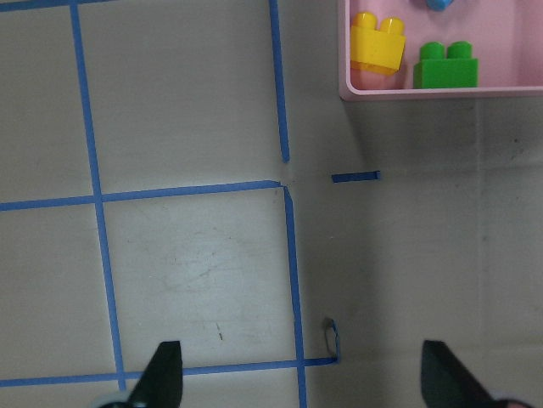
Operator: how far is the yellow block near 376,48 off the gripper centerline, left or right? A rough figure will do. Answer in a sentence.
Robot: The arm's lateral step to align the jaws with the yellow block near 376,48 is 0.10 meters to the right.
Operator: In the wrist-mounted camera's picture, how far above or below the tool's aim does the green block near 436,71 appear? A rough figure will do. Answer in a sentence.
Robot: The gripper-frame vertical offset from the gripper line to the green block near 436,71 comes out to 0.18 meters up.
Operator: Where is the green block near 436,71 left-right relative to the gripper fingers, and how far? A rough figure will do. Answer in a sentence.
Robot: In the left-right direction, the green block near 436,71 is displaced from the claw by 0.17 meters to the right.
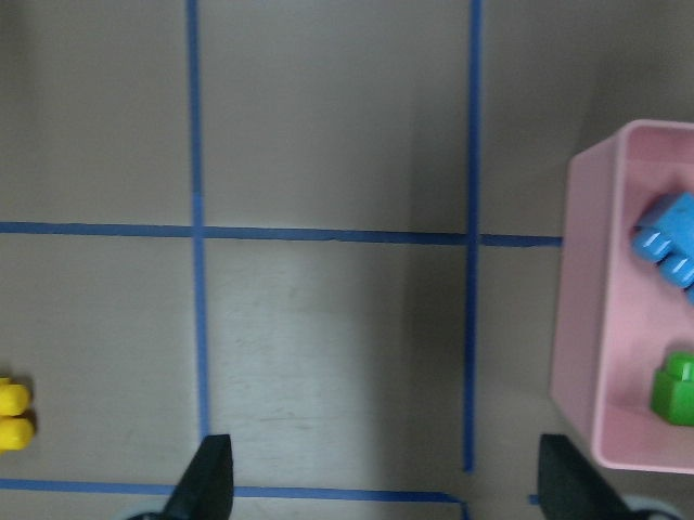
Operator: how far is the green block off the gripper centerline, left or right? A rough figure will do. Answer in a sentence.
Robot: The arm's lateral step to align the jaws with the green block is 0.26 meters to the right.
